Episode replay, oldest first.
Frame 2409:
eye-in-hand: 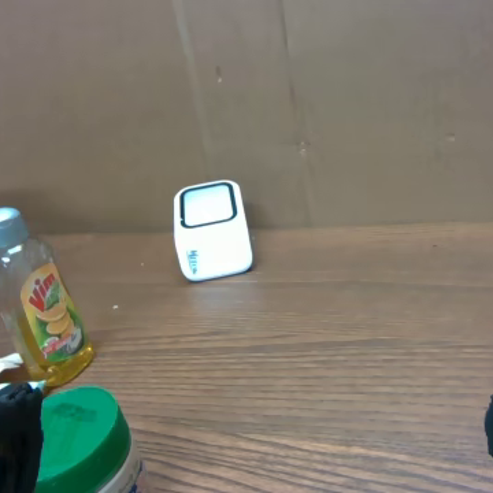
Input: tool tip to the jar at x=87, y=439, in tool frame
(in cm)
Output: Go 10.1 cm to the left, 12.0 cm down and 9.8 cm forward.
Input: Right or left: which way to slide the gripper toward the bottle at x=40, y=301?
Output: Left for the bottle at x=40, y=301.
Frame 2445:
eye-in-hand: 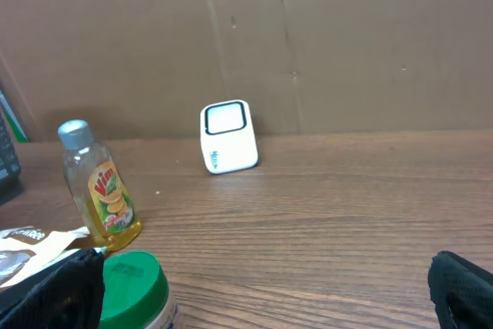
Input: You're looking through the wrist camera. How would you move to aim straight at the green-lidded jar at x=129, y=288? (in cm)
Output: Approximately 10.7 cm to the left and 12.2 cm down.
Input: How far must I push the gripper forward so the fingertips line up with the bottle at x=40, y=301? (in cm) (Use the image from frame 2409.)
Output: 25.2 cm along the approach axis.
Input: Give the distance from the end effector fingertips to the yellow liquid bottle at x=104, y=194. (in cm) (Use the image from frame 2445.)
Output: About 35.4 cm.
